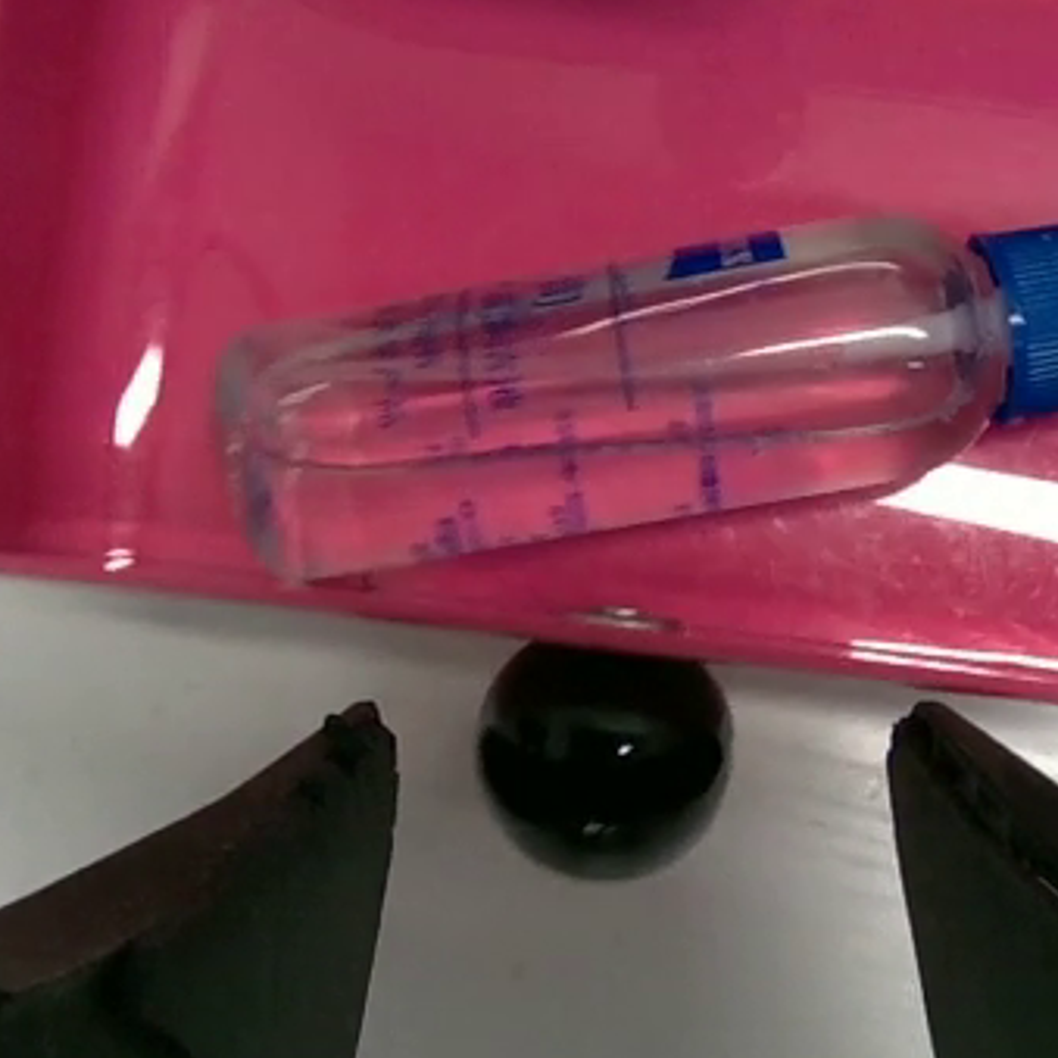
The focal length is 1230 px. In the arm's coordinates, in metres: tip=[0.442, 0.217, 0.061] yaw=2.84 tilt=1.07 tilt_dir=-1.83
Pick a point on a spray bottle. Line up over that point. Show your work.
Spray bottle: at (672, 372)
Going straight down, the gripper lands at: (638, 731)
Gap right in the image ≈ 0.005 m
Gap up in the image ≈ 0.041 m
Image right, in the arm's axes = (cos(yaw), sin(yaw)) = (cos(2.84), sin(2.84)) = (-0.955, 0.297)
Image up, in the arm's axes = (-sin(yaw), cos(yaw)) = (-0.297, -0.955)
Move = gap right · image right + gap up · image up = 0.005 · (-0.955, 0.297) + 0.041 · (-0.297, -0.955) = (-0.017, -0.038) m
Goal = tip + move = (0.442, 0.217) + (-0.017, -0.038) = (0.425, 0.179) m
Distance to move = √((-0.017)² + (-0.038)²) = 0.042 m
Lined up to begin with (within 0.02 m)? 0.042 ≥ 0.02, so no
